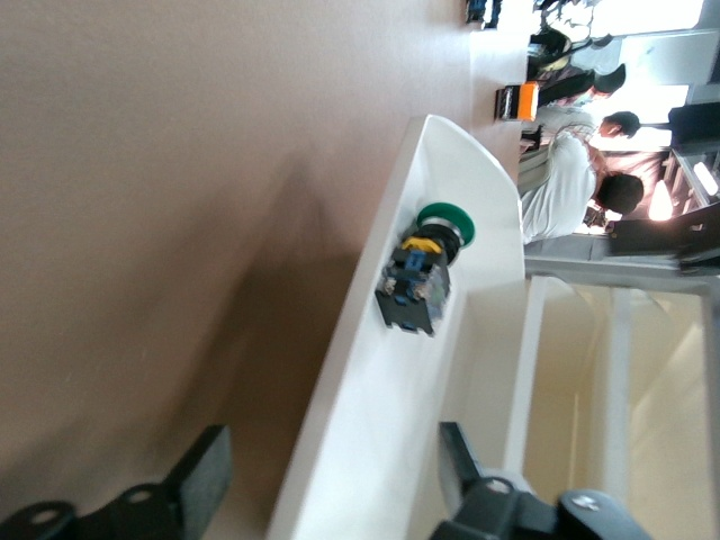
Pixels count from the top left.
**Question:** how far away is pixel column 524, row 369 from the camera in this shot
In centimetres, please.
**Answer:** 34.8 centimetres

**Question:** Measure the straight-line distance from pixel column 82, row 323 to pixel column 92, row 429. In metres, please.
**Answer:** 0.046 metres

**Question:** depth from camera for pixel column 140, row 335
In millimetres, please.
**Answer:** 193 millimetres

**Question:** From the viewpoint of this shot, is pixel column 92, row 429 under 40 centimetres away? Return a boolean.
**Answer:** true

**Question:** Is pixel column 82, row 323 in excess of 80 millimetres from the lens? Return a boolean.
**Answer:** true

